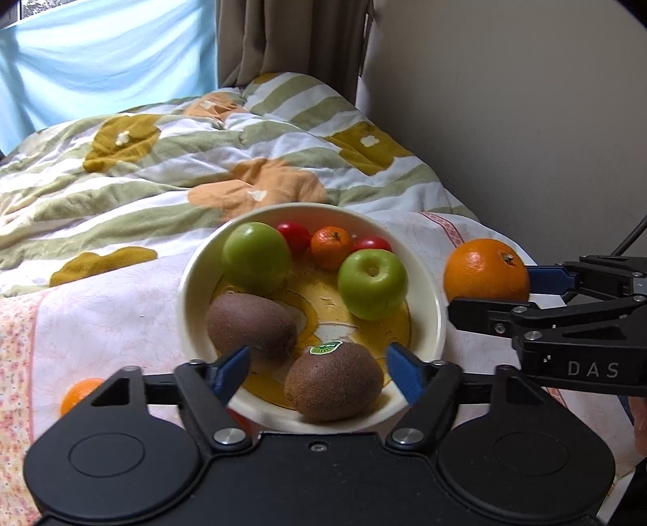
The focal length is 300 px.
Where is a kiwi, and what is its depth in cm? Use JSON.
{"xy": [335, 384], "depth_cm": 15.3}
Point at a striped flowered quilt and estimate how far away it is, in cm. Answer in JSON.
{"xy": [100, 194], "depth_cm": 54.0}
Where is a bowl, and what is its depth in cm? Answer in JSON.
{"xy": [201, 278], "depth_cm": 22.1}
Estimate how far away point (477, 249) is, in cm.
15.5
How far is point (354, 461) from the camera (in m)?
0.055
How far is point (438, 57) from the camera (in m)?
0.726
